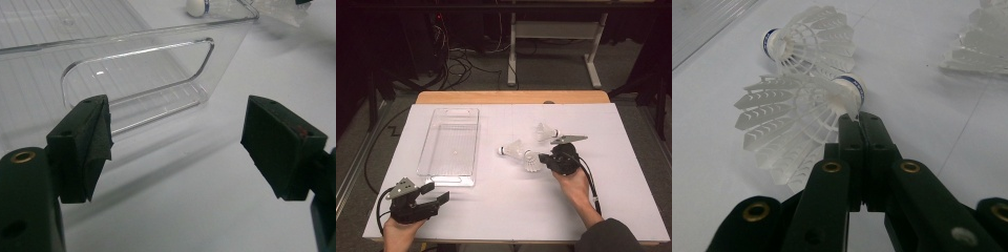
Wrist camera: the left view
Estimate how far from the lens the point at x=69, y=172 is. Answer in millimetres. 74 millimetres
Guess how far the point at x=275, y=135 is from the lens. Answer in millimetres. 84 millimetres
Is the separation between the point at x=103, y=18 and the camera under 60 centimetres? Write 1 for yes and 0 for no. 1
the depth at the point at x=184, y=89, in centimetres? 20.0 centimetres
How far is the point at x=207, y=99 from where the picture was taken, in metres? 0.200 metres
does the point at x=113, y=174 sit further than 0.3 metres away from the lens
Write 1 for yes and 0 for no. 0
